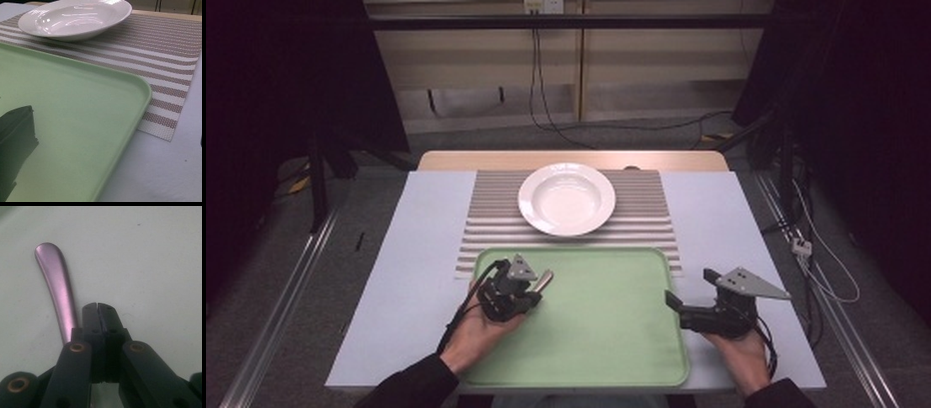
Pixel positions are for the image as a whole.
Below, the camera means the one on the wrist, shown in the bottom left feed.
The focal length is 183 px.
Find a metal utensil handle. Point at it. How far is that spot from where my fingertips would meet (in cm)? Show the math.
Where the fingertips would meet: pixel (94, 319), depth ~ 11.4 cm
Metal utensil handle: pixel (56, 285), depth ~ 12.3 cm
Forward = object depth - fingertip depth = 12.3 - 11.4 = 0.9 cm
Right of the fingertips ~ -2.5 cm
Down from the fingertips ~ -2.2 cm
Total distance = sqrt(forward**2 + right**2 + down**2) = sqrt(0.9**2 + (-2.5)**2 + (-2.2)**2) = 3.4 cm
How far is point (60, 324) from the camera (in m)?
0.114
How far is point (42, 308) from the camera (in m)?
0.120
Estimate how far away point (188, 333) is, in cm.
11.5
